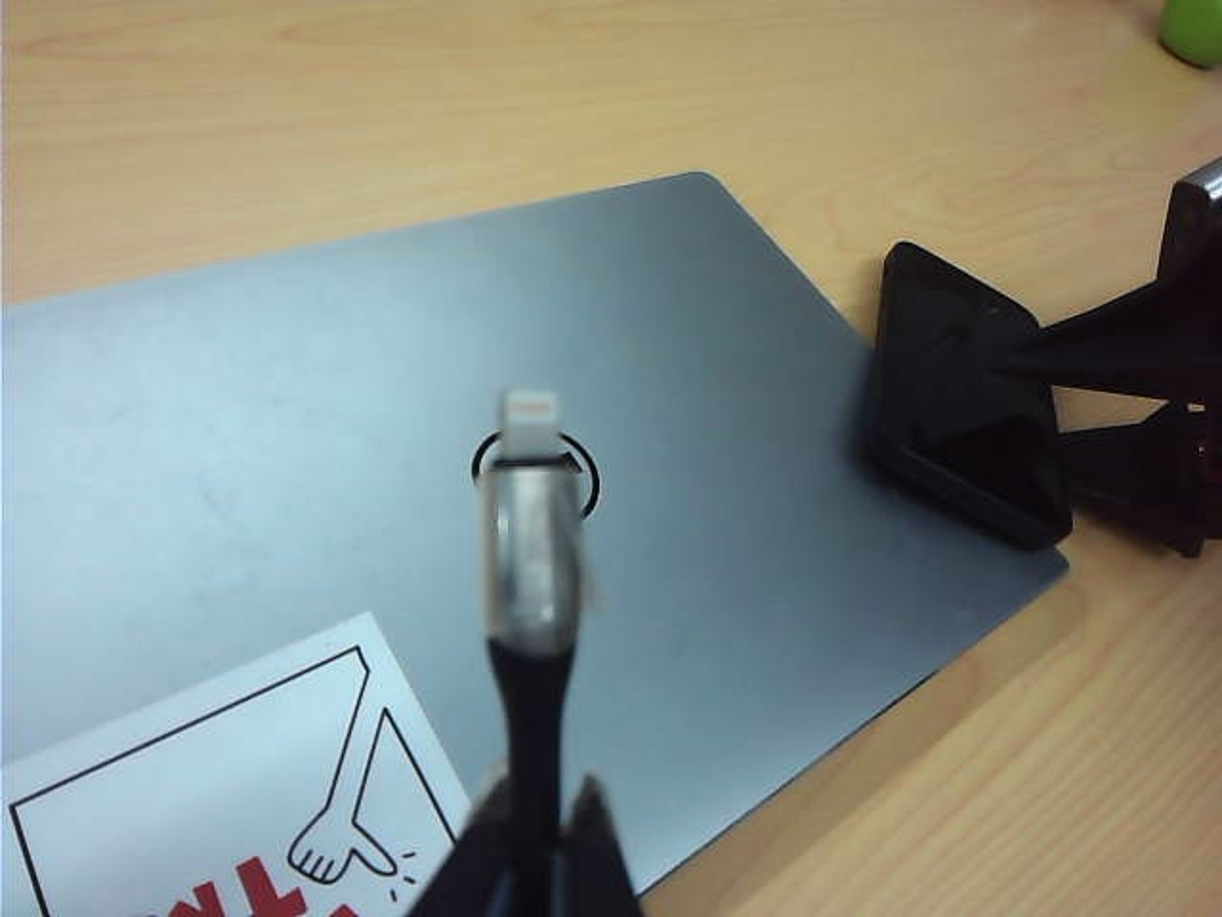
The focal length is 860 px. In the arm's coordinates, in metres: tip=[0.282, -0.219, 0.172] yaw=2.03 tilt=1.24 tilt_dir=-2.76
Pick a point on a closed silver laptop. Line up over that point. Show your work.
Closed silver laptop: pixel (384, 440)
Where the gripper would land: below the image
Gap right in the image ≈ -0.042 m
Gap up in the image ≈ 0.141 m
Image right, in the arm's axes = (cos(yaw), sin(yaw)) = (cos(2.03), sin(2.03)) = (-0.443, 0.896)
Image up, in the arm's axes = (-sin(yaw), cos(yaw)) = (-0.896, -0.443)
Move = gap right · image right + gap up · image up = -0.042 · (-0.443, 0.896) + 0.141 · (-0.896, -0.443) = (-0.108, -0.100) m
New position = tip + move = (0.282, -0.219) + (-0.108, -0.100) = (0.174, -0.319) m
Distance to move = √((-0.108)² + (-0.100)²) = 0.147 m
Lined up before moving (within 0.02 m)? 0.147 ≥ 0.02, so no
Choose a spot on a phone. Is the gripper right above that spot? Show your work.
Phone: pixel (955, 392)
Where the gripper would land: below the image
Gap right in the image ≈ 0.161 m
Gap up in the image ≈ 0.207 m
Image right, in the arm's axes = (cos(yaw), sin(yaw)) = (cos(2.03), sin(2.03)) = (-0.443, 0.896)
Image up, in the arm's axes = (-sin(yaw), cos(yaw)) = (-0.896, -0.443)
Move = gap right · image right + gap up · image up = 0.161 · (-0.443, 0.896) + 0.207 · (-0.896, -0.443) = (-0.257, 0.053) m
New position = tip + move = (0.282, -0.219) + (-0.257, 0.053) = (0.025, -0.166) m
Distance to move = √((-0.257)² + 0.053²) = 0.262 m
Lined up (within 0.02 m)? 0.262 ≥ 0.02, so no
